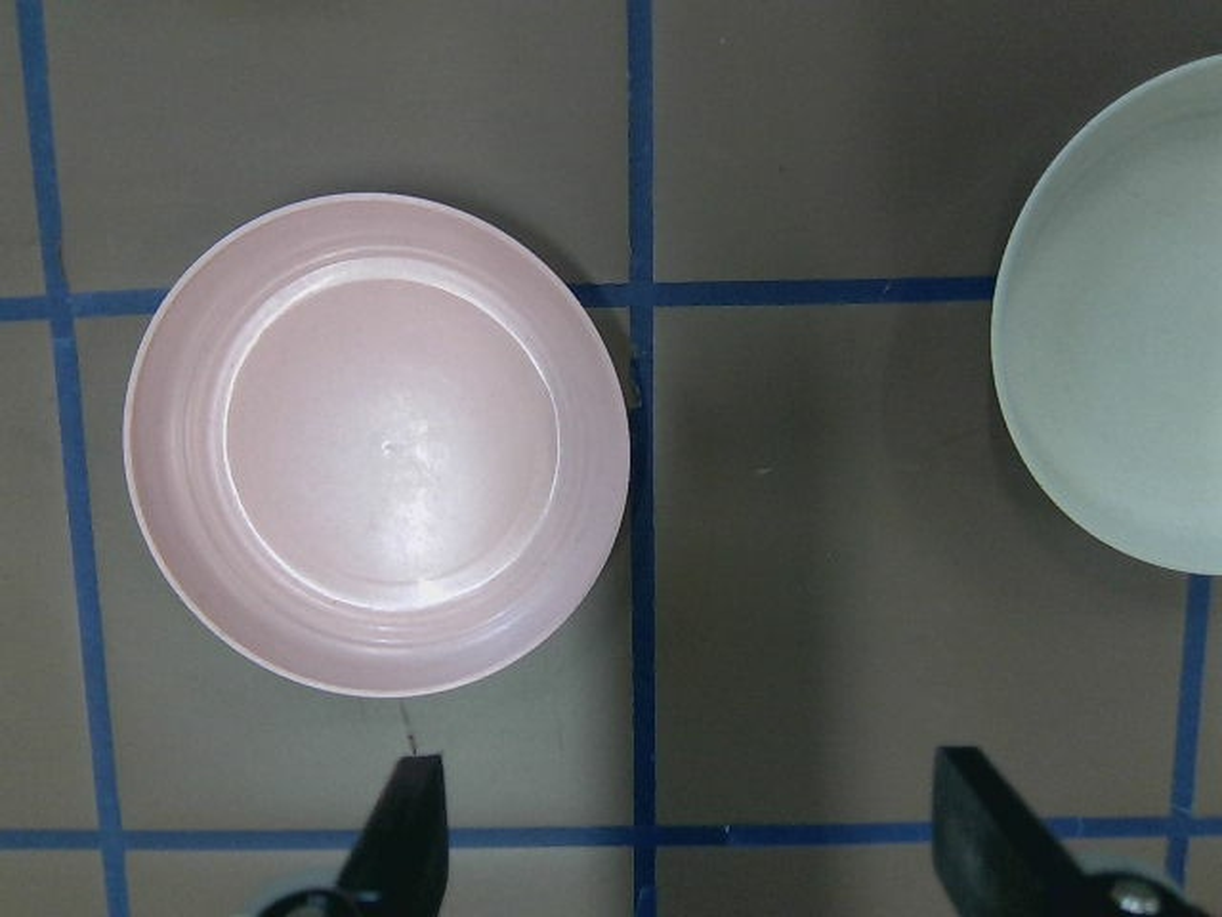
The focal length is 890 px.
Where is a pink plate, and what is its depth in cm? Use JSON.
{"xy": [375, 425], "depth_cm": 37.2}
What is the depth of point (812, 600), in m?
0.384
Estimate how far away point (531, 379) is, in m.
0.369
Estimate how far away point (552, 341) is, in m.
0.364
